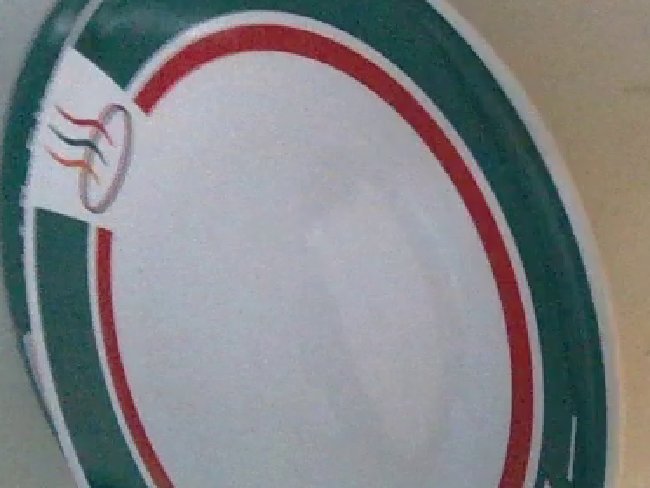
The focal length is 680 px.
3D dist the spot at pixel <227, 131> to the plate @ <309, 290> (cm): 5
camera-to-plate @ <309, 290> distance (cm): 17
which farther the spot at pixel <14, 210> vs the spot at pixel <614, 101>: spot at pixel <14, 210>
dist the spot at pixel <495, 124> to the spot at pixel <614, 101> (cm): 4
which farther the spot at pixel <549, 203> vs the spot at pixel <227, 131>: spot at pixel <227, 131>
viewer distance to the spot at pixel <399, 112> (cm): 14
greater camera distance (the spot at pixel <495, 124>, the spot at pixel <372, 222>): spot at pixel <372, 222>
